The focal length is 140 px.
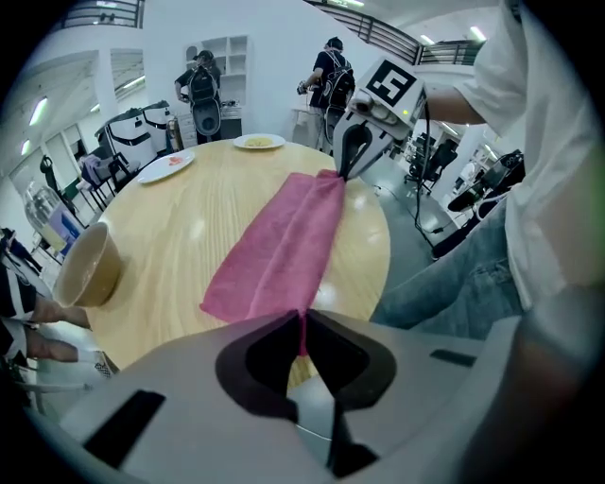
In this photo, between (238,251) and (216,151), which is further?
(216,151)

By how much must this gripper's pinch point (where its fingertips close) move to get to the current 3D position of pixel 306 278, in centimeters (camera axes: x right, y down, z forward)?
(-0.2, -1.6, 2.8)

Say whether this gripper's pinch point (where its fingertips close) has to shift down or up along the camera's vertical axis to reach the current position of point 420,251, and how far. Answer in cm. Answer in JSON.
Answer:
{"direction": "down", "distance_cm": 7.9}

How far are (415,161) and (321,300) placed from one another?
12.838 feet

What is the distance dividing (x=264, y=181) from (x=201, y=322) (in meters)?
0.234

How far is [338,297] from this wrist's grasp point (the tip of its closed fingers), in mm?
43

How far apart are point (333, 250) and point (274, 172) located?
0.656 feet

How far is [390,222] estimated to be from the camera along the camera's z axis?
1.604 m

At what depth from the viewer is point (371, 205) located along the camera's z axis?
0.813 ft

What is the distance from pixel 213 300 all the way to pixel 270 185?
198 millimetres

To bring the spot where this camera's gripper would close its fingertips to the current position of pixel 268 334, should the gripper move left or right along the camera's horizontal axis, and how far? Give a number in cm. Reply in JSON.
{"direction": "left", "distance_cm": 2.5}

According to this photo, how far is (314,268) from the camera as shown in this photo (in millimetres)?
146

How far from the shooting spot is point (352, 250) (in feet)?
0.585

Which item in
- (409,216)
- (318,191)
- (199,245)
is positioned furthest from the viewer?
(409,216)

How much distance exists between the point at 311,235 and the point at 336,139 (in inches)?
7.17

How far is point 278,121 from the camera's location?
2.012m

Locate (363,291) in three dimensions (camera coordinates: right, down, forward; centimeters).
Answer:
(7.0, 5.7, 14.6)

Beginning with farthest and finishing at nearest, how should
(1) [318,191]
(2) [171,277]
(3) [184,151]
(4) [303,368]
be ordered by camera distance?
1. (3) [184,151]
2. (1) [318,191]
3. (2) [171,277]
4. (4) [303,368]

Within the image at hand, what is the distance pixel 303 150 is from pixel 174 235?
379 millimetres

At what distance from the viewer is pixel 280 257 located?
0.148 m

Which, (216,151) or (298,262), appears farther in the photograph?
(216,151)

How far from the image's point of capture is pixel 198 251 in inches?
5.73

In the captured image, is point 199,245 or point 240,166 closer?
point 199,245

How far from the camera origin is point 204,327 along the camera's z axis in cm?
10.3

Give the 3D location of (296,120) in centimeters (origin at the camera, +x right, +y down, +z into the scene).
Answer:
(-6.7, -178.3, 173.9)

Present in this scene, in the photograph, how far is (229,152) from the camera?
0.316 m

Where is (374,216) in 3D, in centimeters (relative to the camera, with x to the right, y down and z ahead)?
(12.9, -4.3, 23.1)
